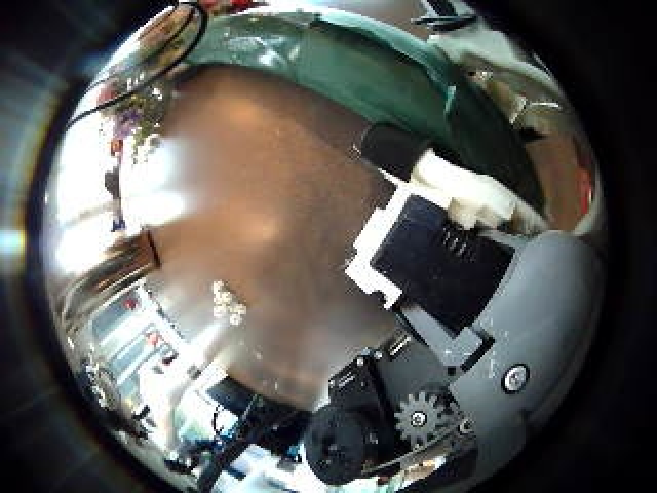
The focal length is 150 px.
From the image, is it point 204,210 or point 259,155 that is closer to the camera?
point 259,155

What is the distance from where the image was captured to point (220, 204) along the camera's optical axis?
10.0cm

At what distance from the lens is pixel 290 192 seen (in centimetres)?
8.3

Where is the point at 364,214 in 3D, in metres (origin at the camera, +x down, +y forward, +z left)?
(-0.014, 0.076, -0.020)

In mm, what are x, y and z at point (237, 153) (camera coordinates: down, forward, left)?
(-58, 83, 56)

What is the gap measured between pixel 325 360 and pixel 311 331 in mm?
45

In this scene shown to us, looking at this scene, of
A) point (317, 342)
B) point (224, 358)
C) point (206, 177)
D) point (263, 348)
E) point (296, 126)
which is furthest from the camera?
point (224, 358)

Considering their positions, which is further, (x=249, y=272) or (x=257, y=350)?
(x=257, y=350)

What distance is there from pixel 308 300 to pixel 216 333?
0.210m

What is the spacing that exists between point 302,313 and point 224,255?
8.0cm

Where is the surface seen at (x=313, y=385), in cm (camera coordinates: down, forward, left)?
(19.5, 16.4, 1.5)

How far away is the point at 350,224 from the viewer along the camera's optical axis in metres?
0.080

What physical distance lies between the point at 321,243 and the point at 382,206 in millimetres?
39

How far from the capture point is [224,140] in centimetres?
8.2

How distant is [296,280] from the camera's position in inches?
4.03

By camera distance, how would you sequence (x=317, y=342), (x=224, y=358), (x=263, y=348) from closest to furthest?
(x=317, y=342)
(x=263, y=348)
(x=224, y=358)

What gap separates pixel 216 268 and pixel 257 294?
0.164 feet

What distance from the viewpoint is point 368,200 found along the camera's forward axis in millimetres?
73

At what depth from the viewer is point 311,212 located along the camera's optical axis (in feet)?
0.274

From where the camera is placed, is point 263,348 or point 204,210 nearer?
point 204,210

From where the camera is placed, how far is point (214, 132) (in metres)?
0.082

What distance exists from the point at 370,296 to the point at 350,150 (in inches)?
3.26

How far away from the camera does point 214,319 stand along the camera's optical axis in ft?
0.565
